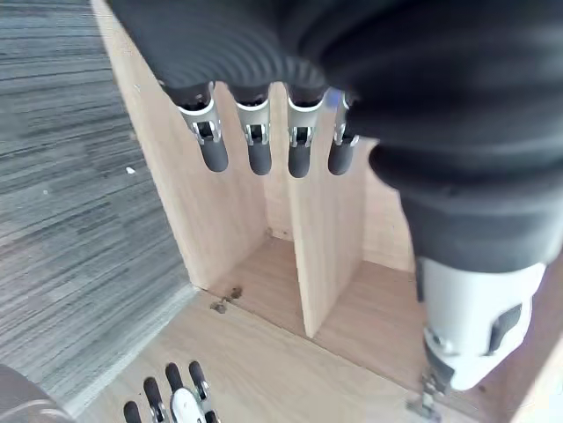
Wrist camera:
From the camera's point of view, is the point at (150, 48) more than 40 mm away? Yes
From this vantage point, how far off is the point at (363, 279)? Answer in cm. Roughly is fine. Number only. 81
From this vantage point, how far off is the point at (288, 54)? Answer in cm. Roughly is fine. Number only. 6
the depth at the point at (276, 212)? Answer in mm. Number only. 1023
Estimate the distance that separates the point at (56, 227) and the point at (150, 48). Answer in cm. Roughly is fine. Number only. 69
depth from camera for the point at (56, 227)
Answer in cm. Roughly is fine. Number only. 57
